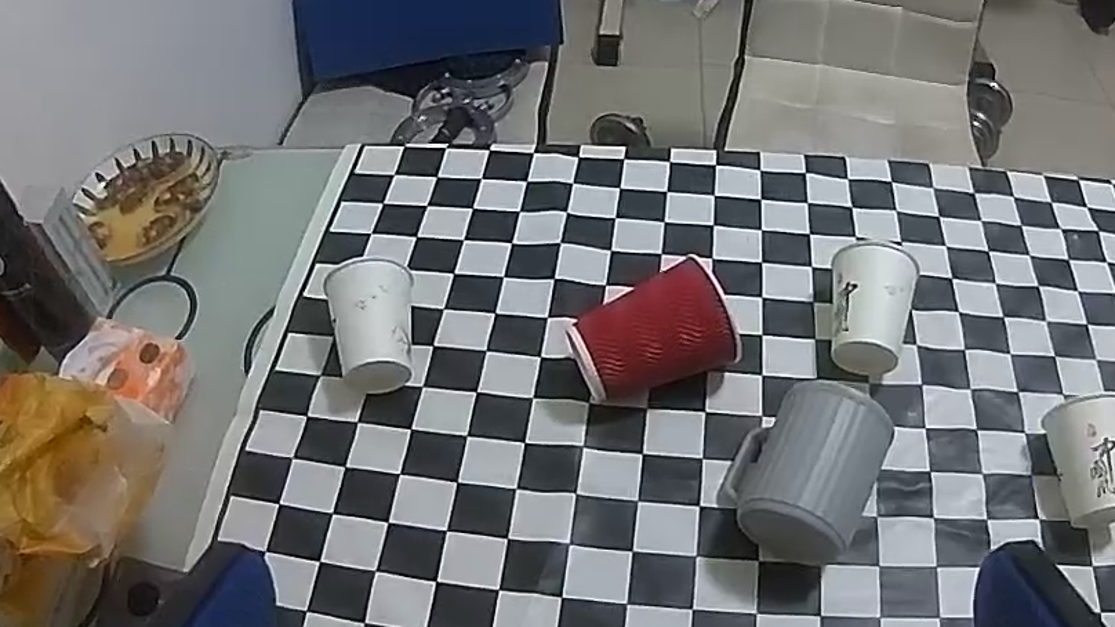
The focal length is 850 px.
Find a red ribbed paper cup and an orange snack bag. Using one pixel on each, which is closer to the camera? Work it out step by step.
Red ribbed paper cup: pixel (654, 329), depth ≈ 64.6 cm
Orange snack bag: pixel (44, 508), depth ≈ 44.2 cm
Depths: 44.2 < 64.6
Closer to the camera: orange snack bag
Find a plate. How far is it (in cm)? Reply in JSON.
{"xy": [151, 198], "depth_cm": 82.6}
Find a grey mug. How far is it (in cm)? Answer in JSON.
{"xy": [810, 470], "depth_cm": 56.0}
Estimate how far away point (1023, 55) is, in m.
2.298
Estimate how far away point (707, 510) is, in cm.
62.8
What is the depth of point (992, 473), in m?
0.641
